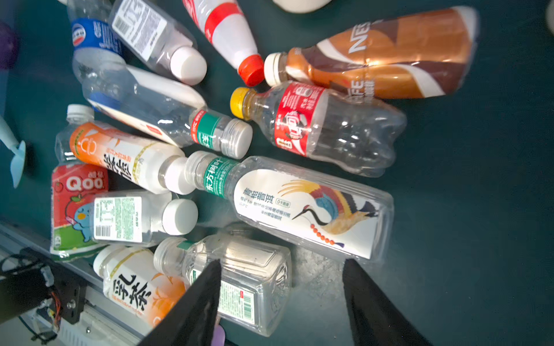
Input: Are the camera and the dark green tabletop near (x=479, y=210) separated by more than 69 mm?
(A) No
(B) Yes
Output: B
Input: Are the camera and point (x=375, y=56) separated by more than 100 mm?
(A) Yes
(B) No
Output: A
Input: Are the camera and point (x=194, y=45) separated by more than 160 mm?
(A) Yes
(B) No
Output: A
Input: Are the camera and point (x=486, y=236) separated by more than 320 mm?
(A) Yes
(B) No
Output: B
